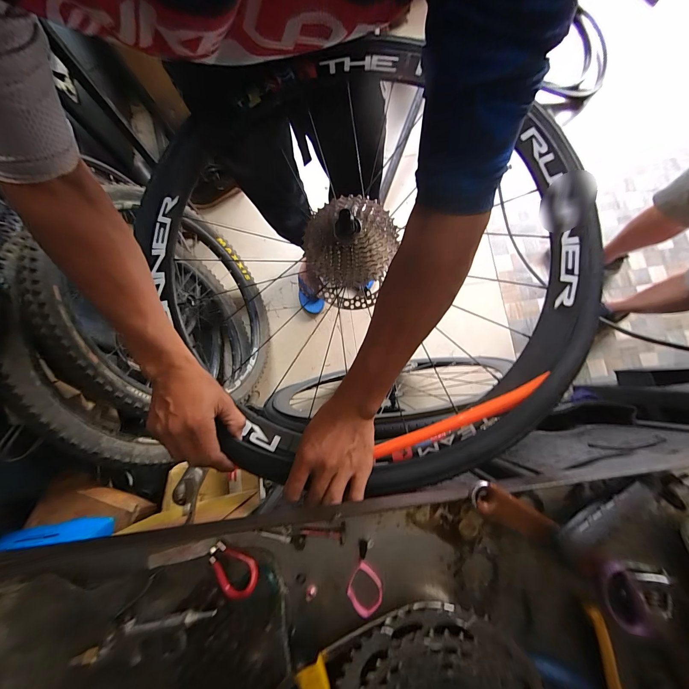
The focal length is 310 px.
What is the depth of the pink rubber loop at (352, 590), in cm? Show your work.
Opposite edges: (364, 560), (364, 619)
Physical size ≈ 5.5 cm
Size in the image = 619 - 560 = 59 px
Distance = focal length * physical size / size in the image = 310 * 5.5 / 59 = 28.9 cm
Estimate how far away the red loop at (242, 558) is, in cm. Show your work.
Opposite edges: (233, 547), (233, 600)
Physical size ≈ 4.9 cm
Size in the image = 600 - 547 = 53 px
Distance = focal length * physical size / size in the image = 310 * 4.9 / 53 = 28.7 cm
